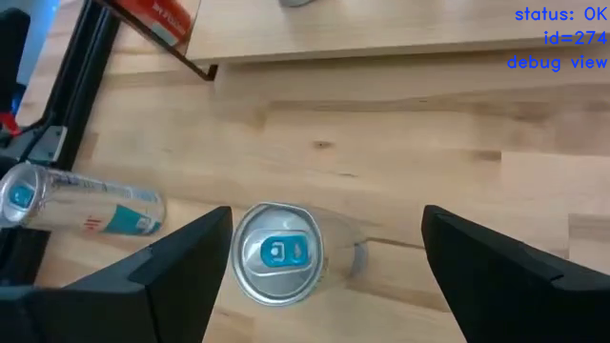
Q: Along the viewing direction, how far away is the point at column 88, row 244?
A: Around 0.391 m.
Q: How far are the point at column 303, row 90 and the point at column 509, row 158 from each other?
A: Around 0.200 m.
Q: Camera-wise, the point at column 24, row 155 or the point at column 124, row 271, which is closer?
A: The point at column 124, row 271.
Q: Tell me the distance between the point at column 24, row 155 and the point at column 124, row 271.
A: Around 0.509 m.
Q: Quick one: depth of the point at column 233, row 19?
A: Around 0.333 m.
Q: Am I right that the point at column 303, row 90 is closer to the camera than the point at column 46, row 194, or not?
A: No.
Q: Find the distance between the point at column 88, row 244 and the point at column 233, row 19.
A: Around 0.330 m.
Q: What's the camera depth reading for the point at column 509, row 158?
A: Around 0.245 m.
